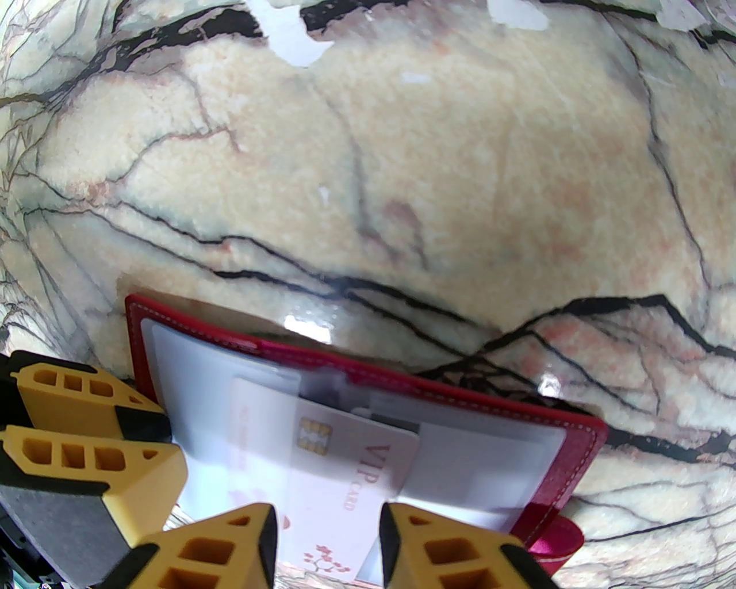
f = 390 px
### Is the red card holder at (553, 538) on the left or right of the gripper as seen in the photo?
right

### Tell me whether the red card holder is above or below the gripper axis in the wrist view, and how far. Report lengths in cm. Roughly is fine. Write numbers in words.
three centimetres down

### What distance is the white credit card at (351, 463) from the robot's fingertips in cm? Roughly is fine. Write numbers in words.
one centimetre

